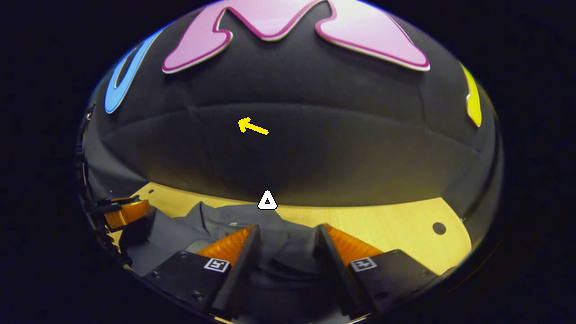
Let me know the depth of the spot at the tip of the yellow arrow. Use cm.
16.5 cm
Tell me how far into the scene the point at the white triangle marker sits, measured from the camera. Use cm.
29.1 cm
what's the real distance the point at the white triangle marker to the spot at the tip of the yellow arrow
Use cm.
18.8 cm
